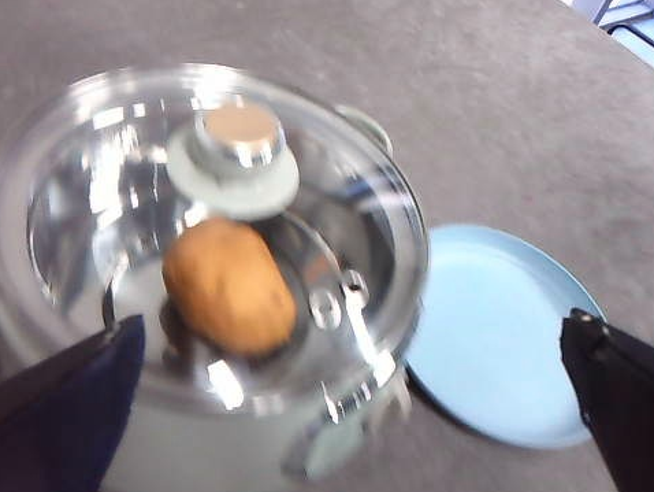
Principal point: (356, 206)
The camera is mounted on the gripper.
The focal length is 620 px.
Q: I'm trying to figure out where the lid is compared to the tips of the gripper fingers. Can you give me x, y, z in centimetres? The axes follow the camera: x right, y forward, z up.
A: (-16.4, 24.7, 3.5)
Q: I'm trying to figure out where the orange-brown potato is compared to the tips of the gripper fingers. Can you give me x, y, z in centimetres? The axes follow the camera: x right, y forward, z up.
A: (-7.6, 23.5, -2.0)
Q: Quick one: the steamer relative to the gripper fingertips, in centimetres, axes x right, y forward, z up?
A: (-7.3, 17.9, -10.0)
